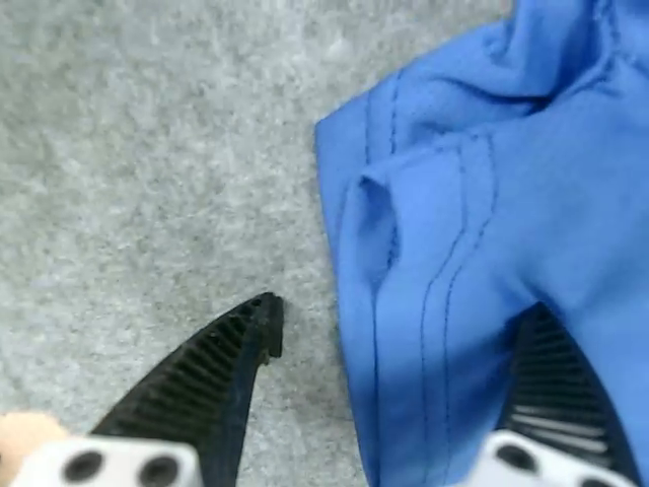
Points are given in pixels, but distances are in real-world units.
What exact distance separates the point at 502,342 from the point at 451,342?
0.012m

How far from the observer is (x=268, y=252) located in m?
0.110

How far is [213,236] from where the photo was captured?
0.356 feet

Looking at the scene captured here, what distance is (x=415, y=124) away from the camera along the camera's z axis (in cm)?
9.4

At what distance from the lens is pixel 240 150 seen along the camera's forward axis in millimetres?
99

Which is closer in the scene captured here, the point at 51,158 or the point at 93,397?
the point at 51,158

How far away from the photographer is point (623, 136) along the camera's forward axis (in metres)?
0.093

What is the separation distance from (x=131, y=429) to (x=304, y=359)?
0.174 feet

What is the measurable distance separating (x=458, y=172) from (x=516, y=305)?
3.4 centimetres

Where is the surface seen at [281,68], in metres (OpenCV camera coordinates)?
(-0.007, -0.033, 0.091)

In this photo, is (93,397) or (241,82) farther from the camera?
(93,397)

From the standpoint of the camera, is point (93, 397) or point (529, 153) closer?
point (529, 153)

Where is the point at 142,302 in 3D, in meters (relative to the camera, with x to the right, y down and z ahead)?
(-0.045, 0.017, 0.117)

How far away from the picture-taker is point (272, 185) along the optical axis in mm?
102

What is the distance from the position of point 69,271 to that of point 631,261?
0.425 ft

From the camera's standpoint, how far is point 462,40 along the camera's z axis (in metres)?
0.087

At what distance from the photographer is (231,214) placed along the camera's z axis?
106 millimetres

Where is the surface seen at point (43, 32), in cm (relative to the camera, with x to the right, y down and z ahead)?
(-5.3, -3.9, 8.9)

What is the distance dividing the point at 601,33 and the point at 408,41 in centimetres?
3.5

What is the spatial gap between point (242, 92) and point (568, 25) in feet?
0.206

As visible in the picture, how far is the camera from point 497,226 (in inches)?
3.98
